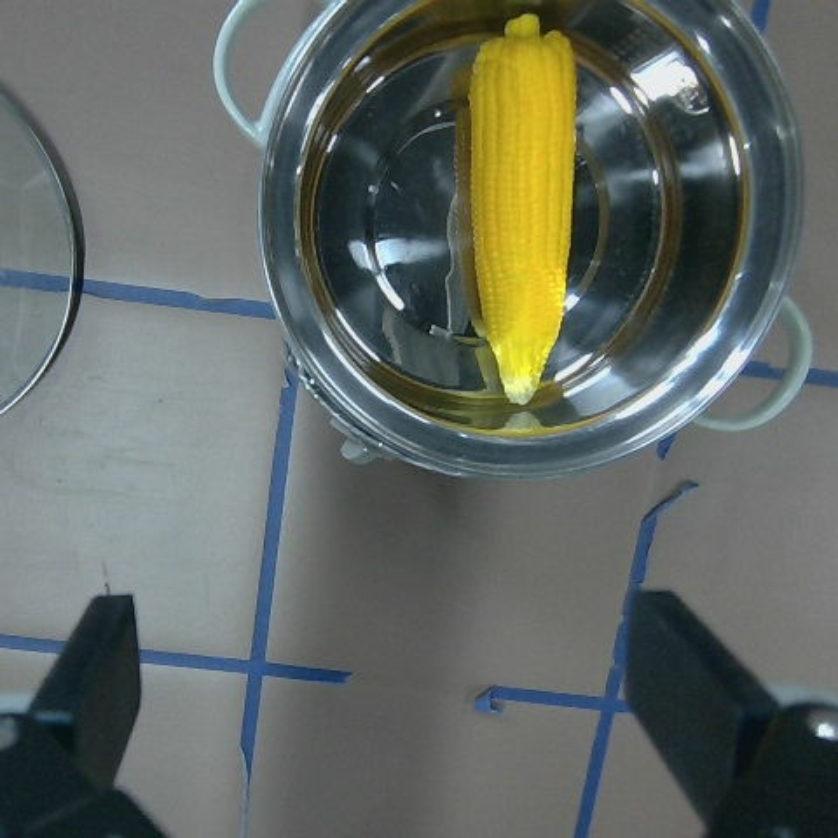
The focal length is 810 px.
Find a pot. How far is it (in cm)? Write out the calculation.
Pixel: (327, 393)
Endpoints: (261, 238), (796, 238)
Apparent size = 796 - 261 = 535 px
Actual size ≈ 23.1 cm
Depth = focal length × actual size / apparent size = 810 × 23.1 / 535 = 35.0 cm
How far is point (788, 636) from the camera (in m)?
0.506
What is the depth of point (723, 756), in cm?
10.8
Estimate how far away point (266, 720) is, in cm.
51.6
